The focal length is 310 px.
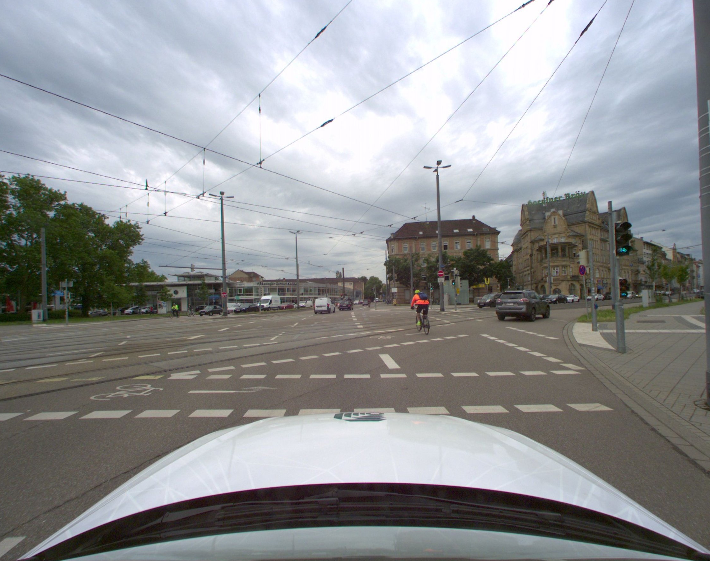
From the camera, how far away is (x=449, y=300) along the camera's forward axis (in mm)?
51289

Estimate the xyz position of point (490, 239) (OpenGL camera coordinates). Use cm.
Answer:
(3062, 898, -7012)

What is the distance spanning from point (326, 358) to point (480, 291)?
6858cm

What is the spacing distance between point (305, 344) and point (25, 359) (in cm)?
788

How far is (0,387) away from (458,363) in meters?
8.74

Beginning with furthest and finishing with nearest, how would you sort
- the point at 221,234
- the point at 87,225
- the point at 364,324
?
the point at 87,225
the point at 221,234
the point at 364,324

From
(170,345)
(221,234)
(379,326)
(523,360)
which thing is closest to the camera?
(523,360)

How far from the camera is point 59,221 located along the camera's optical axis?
45726 millimetres

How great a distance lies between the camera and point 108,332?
58.9 feet

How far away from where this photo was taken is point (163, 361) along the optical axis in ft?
24.3

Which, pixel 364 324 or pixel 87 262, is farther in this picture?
pixel 87 262

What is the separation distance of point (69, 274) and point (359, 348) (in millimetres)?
56420

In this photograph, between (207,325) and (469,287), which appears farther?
(469,287)

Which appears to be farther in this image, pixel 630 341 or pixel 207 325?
pixel 207 325

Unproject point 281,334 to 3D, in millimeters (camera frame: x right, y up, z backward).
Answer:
(-3085, -2283, -13015)

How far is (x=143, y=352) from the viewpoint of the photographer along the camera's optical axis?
900cm

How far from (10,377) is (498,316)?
1864 centimetres

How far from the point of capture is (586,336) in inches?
409

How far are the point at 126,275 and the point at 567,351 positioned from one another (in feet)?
219

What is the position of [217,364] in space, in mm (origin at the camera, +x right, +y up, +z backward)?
(-3104, -1889, -6935)

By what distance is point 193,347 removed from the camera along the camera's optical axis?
991 cm

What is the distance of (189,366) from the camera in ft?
22.2

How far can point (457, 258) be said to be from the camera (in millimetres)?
63191
